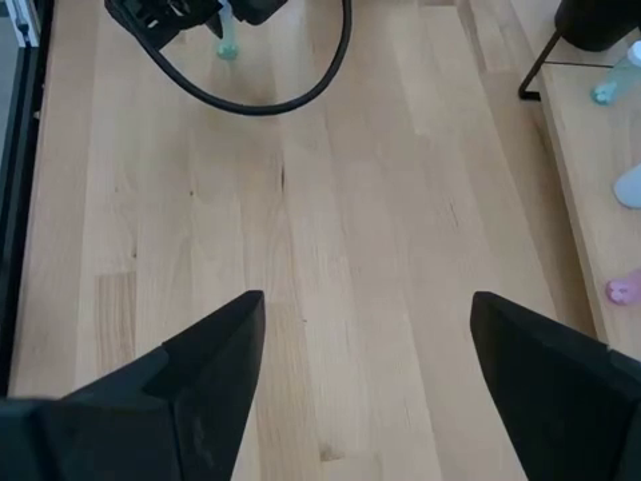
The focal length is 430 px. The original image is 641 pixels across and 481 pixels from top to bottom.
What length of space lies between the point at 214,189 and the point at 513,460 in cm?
35.4

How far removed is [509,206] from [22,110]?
0.497 m

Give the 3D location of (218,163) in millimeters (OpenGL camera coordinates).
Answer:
(-100, 76, -430)

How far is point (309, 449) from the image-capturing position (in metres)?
0.344

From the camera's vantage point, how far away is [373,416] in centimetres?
35.7

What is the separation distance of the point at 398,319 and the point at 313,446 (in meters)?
0.127

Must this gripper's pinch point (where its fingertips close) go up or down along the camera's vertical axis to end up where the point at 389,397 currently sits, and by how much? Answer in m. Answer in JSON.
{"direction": "down", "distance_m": 0.113}

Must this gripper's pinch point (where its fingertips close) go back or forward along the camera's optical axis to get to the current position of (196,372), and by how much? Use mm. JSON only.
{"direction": "back", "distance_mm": 42}

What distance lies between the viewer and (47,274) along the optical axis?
1.243 feet

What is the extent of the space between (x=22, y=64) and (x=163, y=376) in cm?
51.4

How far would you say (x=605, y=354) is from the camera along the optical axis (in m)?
0.071

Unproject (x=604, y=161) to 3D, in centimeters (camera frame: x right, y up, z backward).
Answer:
(27.6, 7.7, -41.2)

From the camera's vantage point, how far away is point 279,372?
364 millimetres

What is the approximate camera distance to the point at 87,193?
40.9 centimetres

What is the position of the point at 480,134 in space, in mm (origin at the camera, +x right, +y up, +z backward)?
(174, 116, -469)

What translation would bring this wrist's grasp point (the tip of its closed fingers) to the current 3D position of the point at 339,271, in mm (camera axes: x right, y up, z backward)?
(5, -11, -291)

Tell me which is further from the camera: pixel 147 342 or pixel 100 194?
pixel 100 194

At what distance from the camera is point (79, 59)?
0.462m

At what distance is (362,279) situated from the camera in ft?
1.307

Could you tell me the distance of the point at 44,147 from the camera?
42.2cm

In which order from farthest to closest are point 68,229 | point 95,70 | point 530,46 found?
point 530,46 > point 95,70 > point 68,229

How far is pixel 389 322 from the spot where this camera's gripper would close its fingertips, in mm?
286

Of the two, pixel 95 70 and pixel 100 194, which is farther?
pixel 95 70

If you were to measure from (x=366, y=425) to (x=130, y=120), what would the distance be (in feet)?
1.200

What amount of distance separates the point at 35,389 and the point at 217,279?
16.3 cm

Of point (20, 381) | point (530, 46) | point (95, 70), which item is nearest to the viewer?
point (20, 381)
